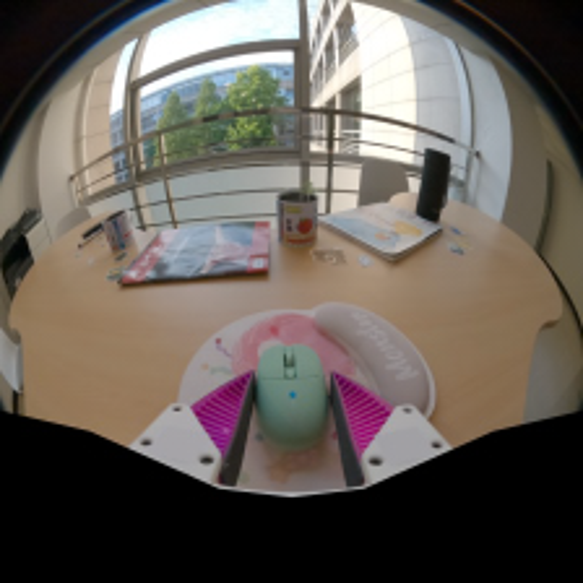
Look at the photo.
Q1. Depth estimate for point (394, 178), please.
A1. The distance from the camera to point (394, 178) is 115.9 centimeters.

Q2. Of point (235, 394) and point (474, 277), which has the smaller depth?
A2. Point (235, 394) and point (474, 277) differ in depth, and the closer of them is point (235, 394).

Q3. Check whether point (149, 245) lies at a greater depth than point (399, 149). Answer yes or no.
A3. No

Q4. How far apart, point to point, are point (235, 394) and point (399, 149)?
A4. The direct distance between point (235, 394) and point (399, 149) works out to 191.2 centimeters.

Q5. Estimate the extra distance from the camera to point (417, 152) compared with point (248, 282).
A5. The distance from the camera to point (417, 152) minus the distance to point (248, 282) comes out to 104.8 centimeters.

